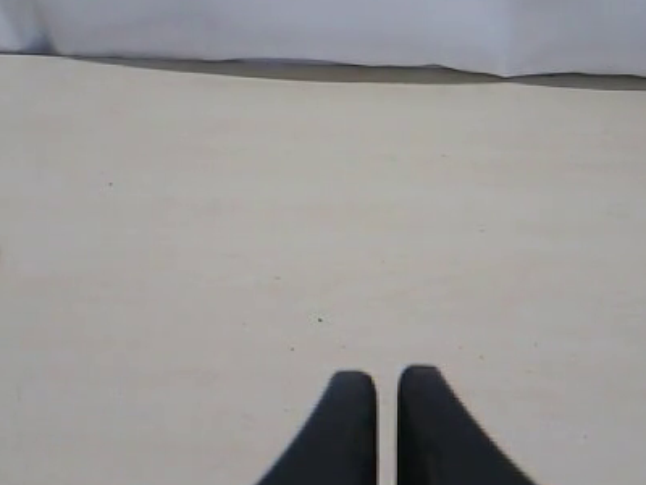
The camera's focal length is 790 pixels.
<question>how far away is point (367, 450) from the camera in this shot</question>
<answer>Looks like 9.2 cm.</answer>
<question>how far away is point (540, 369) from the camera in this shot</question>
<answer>Looks like 38.6 cm.</answer>
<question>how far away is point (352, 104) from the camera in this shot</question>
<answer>Looks like 63.5 cm.</answer>
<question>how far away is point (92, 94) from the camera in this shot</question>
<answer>Looks like 65.1 cm.</answer>
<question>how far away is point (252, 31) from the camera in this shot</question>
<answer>Looks like 66.3 cm.</answer>
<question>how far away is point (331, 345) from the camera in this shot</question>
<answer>Looks like 40.2 cm.</answer>
